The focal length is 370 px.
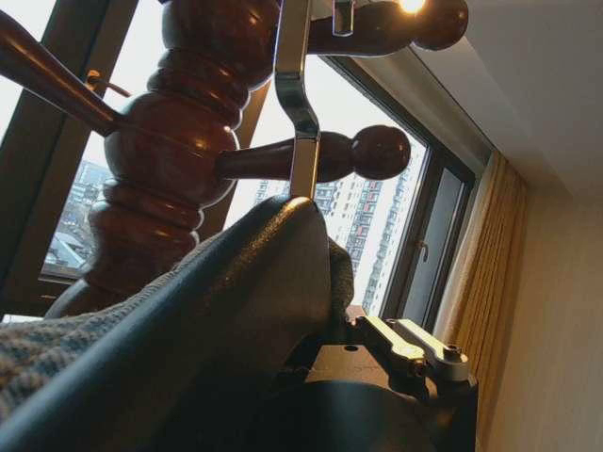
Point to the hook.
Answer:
(295, 94)

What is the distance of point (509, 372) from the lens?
7.235 ft

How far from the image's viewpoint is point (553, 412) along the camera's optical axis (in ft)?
6.484

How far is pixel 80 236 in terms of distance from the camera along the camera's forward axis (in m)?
1.171

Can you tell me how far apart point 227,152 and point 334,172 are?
73 millimetres

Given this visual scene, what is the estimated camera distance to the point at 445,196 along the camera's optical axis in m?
2.337

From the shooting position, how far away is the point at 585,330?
78.19 inches

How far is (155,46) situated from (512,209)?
2.158m

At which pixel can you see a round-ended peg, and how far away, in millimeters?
(330, 155), 193 millimeters

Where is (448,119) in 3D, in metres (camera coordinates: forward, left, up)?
(2.020, -0.842, 0.618)

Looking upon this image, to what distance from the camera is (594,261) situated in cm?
205.7

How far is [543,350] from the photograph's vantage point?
2104 millimetres

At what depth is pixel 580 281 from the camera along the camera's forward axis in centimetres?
207.8

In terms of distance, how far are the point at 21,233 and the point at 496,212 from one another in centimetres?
230.3

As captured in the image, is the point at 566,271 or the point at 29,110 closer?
the point at 29,110

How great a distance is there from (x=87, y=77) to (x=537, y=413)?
8.621ft

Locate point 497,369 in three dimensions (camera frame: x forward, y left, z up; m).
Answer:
(2.222, -1.231, -0.843)

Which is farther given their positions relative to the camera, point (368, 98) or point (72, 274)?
point (368, 98)

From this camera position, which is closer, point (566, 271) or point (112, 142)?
point (112, 142)
